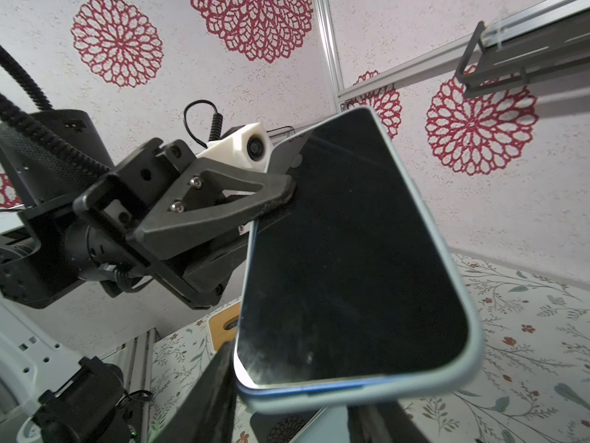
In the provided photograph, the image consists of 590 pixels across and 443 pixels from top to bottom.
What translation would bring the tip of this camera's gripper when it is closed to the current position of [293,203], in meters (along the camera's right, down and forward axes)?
(0.000, -0.057, 0.022)

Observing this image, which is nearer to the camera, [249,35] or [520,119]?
[520,119]

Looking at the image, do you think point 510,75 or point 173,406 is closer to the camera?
point 510,75

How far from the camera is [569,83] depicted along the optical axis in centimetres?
40.3

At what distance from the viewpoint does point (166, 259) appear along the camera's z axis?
12.8 cm

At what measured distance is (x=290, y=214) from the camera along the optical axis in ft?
0.373

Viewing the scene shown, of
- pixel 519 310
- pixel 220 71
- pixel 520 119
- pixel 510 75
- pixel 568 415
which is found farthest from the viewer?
pixel 220 71

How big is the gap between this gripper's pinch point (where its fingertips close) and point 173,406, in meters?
0.480

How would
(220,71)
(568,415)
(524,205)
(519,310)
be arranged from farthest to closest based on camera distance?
(220,71), (524,205), (519,310), (568,415)

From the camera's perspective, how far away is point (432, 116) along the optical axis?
1.970 ft

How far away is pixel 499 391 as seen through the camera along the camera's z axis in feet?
1.073

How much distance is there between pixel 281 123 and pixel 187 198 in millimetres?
679

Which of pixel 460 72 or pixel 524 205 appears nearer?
pixel 460 72

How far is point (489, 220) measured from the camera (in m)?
0.568

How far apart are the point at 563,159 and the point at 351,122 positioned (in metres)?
0.536

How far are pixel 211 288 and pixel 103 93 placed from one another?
0.628m

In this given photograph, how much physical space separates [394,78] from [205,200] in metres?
0.646

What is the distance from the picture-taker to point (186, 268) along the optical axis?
5.63 inches

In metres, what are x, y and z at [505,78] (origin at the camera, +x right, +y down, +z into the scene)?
(0.343, -0.217, 0.402)

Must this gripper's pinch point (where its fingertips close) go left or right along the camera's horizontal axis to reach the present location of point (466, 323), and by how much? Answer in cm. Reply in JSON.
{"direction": "right", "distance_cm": 3.8}

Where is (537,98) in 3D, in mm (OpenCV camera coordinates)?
(433, -205, 441)

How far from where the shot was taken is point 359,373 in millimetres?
58

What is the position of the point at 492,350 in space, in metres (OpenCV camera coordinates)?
(0.296, 0.180, 0.378)

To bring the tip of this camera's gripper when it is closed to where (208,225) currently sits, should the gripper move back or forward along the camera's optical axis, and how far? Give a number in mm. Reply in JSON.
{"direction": "forward", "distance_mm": 22}

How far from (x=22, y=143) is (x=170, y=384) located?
49.5 centimetres

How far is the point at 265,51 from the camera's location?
0.696 m
